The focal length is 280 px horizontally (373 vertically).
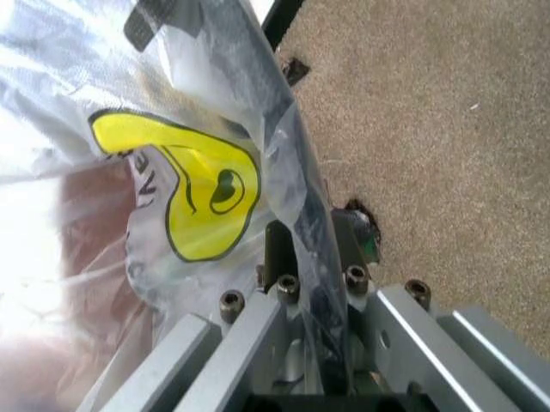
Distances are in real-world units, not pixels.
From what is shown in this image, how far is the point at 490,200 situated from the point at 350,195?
0.175 meters

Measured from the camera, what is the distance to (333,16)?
0.440 m

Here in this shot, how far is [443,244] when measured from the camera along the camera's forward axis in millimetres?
354

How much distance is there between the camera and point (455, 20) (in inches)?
13.22

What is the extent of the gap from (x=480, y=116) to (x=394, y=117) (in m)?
0.100

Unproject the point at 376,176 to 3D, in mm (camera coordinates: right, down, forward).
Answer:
(154, -37, 410)

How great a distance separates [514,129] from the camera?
30.2 centimetres

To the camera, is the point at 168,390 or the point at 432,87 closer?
the point at 168,390

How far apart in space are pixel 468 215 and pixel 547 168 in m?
0.078

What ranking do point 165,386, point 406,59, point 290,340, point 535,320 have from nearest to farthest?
1. point 165,386
2. point 290,340
3. point 535,320
4. point 406,59

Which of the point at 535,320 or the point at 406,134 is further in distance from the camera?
the point at 406,134

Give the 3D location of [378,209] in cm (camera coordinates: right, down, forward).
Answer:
(15.6, -0.1, 40.8)

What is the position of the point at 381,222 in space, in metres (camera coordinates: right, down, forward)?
(0.159, 0.014, 0.404)

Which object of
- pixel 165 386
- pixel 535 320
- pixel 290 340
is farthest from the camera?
pixel 535 320

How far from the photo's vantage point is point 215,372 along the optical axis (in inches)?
2.50

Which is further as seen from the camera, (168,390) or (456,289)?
(456,289)

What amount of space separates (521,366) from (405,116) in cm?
36.8

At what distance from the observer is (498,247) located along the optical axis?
12.36 inches

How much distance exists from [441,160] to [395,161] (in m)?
0.057

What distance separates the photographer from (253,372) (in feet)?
0.226

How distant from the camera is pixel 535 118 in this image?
0.952ft

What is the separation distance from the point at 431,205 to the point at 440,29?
0.167m

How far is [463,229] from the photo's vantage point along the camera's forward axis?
339 mm
